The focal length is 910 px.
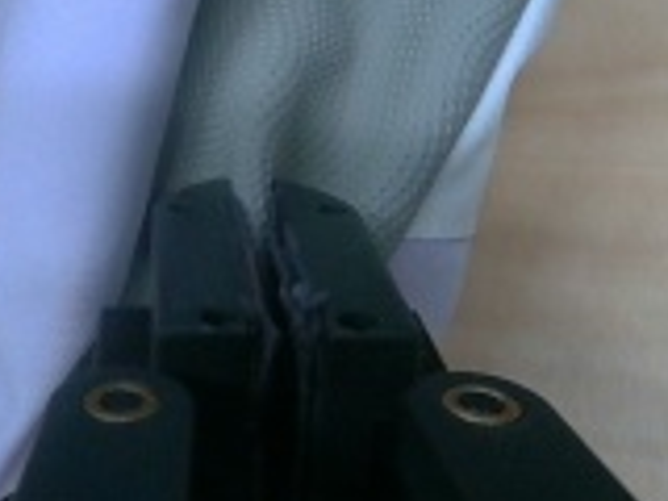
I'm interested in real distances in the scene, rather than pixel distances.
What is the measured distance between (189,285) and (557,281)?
3.71 inches

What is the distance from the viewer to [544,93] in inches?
7.05

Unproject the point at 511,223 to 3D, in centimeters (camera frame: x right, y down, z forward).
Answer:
(3.0, -0.5, 16.6)

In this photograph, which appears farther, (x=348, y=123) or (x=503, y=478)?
(x=348, y=123)

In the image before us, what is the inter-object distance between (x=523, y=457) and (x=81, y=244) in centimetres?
5.1

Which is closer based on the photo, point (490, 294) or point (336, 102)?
point (336, 102)

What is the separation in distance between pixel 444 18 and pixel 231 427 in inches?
2.24

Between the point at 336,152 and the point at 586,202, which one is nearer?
the point at 336,152

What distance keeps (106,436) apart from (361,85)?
0.191 ft

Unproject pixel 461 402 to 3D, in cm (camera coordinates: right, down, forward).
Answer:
(0.9, 1.2, 7.3)

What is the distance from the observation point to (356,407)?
75 mm

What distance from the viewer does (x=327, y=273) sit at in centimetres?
8.3

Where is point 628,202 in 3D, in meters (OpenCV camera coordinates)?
(0.049, -0.008, 0.167)

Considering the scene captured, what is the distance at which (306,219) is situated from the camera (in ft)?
0.306

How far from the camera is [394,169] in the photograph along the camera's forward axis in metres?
0.110

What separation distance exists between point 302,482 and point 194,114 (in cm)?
4.5

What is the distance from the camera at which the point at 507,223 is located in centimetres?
16.6

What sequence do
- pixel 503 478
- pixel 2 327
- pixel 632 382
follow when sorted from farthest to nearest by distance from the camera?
pixel 632 382 > pixel 2 327 > pixel 503 478

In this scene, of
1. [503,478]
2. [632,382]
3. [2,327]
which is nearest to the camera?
[503,478]

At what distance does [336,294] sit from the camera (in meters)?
0.080

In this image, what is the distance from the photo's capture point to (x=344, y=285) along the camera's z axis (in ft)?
0.267

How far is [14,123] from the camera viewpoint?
3.75 inches

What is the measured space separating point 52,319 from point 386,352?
0.040 metres
